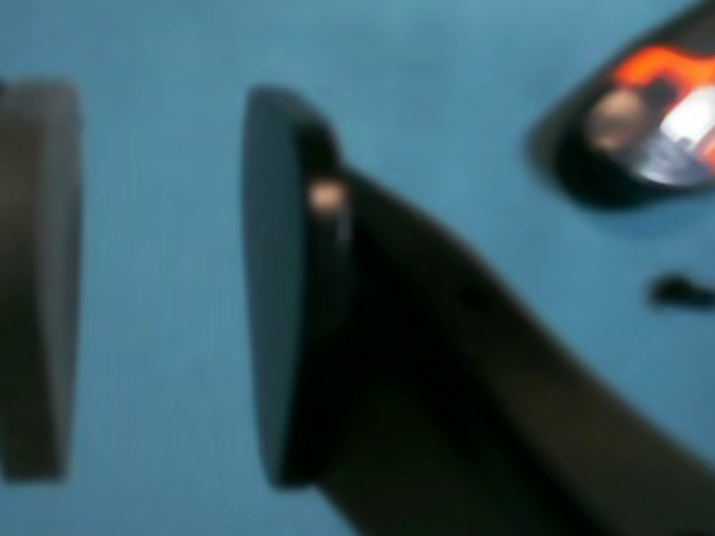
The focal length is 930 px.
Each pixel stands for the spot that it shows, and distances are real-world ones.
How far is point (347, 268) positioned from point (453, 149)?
169 millimetres

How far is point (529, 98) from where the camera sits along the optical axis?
0.261 m

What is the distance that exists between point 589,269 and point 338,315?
18.3 centimetres

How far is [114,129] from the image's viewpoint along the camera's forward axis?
22.8 centimetres

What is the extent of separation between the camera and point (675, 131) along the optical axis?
25.3 centimetres

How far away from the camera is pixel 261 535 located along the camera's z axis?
0.231 metres

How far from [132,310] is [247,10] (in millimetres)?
84

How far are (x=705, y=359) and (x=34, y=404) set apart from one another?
0.718ft

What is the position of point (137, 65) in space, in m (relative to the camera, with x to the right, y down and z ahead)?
(-0.056, -0.052, 0.231)

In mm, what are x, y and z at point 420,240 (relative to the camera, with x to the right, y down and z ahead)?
(5, -3, 90)

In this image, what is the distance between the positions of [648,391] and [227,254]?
0.115 meters

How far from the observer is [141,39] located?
232 millimetres

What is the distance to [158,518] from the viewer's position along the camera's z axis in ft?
0.735

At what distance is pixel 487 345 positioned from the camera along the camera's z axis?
7.7cm

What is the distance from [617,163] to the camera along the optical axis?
251 mm

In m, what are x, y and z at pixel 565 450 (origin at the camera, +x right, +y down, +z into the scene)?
(0.013, 0.012, 0.066)

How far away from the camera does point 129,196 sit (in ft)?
0.746
